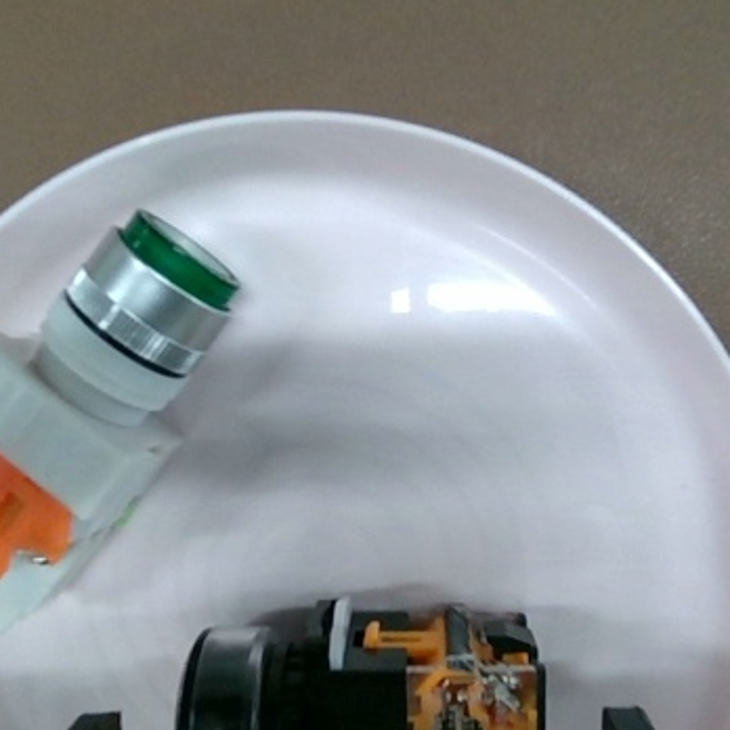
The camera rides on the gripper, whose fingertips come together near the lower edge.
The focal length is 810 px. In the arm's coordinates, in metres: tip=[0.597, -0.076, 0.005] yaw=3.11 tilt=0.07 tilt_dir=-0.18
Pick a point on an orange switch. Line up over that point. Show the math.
Orange switch: pixel (363, 710)
Where the gripper would land: (362, 724)
Error right in the image ≈ 0.003 m
Error up in the image ≈ 0.010 m
Image right, in the arm's axes = (cos(yaw), sin(yaw)) = (cos(3.11), sin(3.11)) = (-1.000, 0.032)
Image up, in the arm's axes = (-sin(yaw), cos(yaw)) = (-0.032, -1.000)
Move = error right × image right + error up × image up = 0.003 × (-1.000, 0.032) + 0.010 × (-0.032, -1.000) = (-0.003, -0.010) m
Goal = tip + move = (0.597, -0.076) + (-0.003, -0.010) = (0.594, -0.086) m
Distance to move = √((-0.003)² + (-0.010)²) = 0.010 m
Lined up already (within 0.02 m)? 0.010 < 0.02, so yes
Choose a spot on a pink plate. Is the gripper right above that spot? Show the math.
Pink plate: pixel (582, 408)
Where the gripper would land: (362, 724)
Error right in the image ≈ 0.045 m
Error up in the image ≈ 0.062 m
Image right, in the arm's axes = (cos(yaw), sin(yaw)) = (cos(3.11), sin(3.11)) = (-1.000, 0.032)
Image up, in the arm's axes = (-sin(yaw), cos(yaw)) = (-0.032, -1.000)
Move = error right × image right + error up × image up = 0.045 × (-1.000, 0.032) + 0.062 × (-0.032, -1.000) = (-0.047, -0.061) m
Goal = tip + move = (0.597, -0.076) + (-0.047, -0.061) = (0.550, -0.137) m
Distance to move = √((-0.047)² + (-0.061)²) = 0.077 m
Lined up (within 0.02 m)? 0.077 ≥ 0.02, so no
